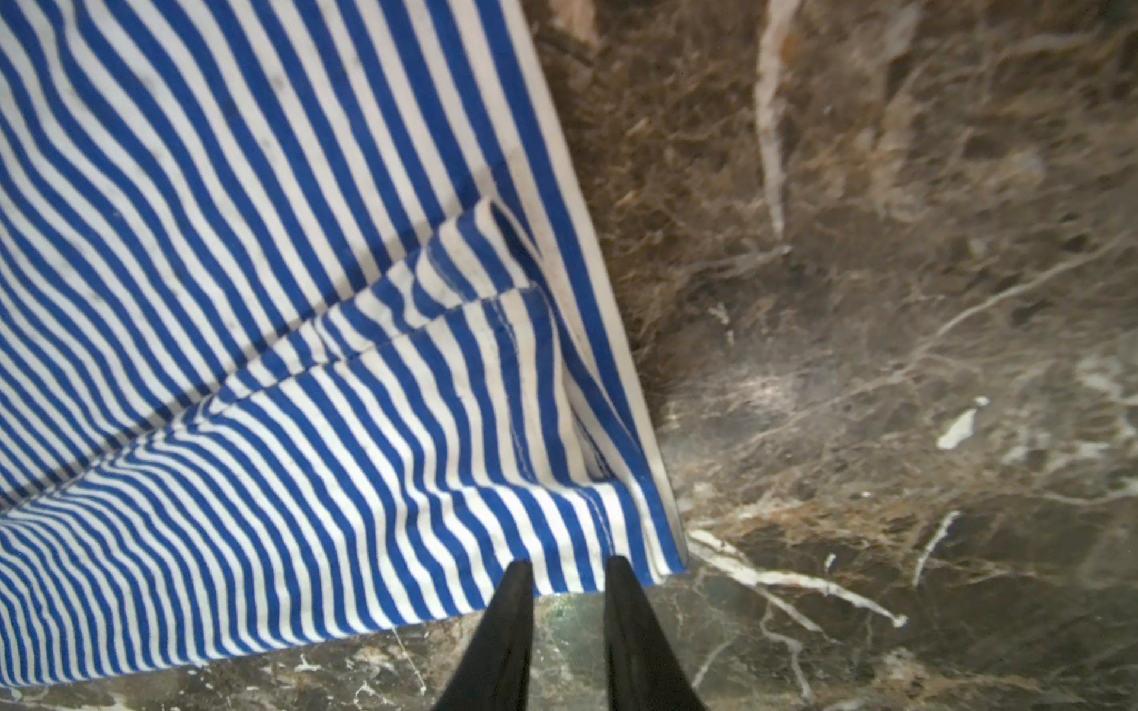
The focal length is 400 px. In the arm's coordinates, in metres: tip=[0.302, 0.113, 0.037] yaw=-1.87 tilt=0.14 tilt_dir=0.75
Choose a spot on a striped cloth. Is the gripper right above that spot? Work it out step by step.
Striped cloth: pixel (322, 401)
Going straight down, the gripper lands at: (579, 506)
Offset right in the image ≈ -0.075 m
Offset up in the image ≈ 0.027 m
Image right, in the arm's axes = (cos(yaw), sin(yaw)) = (cos(-1.87), sin(-1.87)) = (-0.295, -0.956)
Image up, in the arm's axes = (-sin(yaw), cos(yaw)) = (0.956, -0.295)
Move = offset right · image right + offset up · image up = -0.075 · (-0.295, -0.956) + 0.027 · (0.956, -0.295) = (0.048, 0.064) m
Goal = tip + move = (0.302, 0.113) + (0.048, 0.064) = (0.350, 0.177) m
Length of the move = √(0.048² + 0.064²) = 0.080 m
Lined up (within 0.02 m)? 0.080 ≥ 0.02, so no
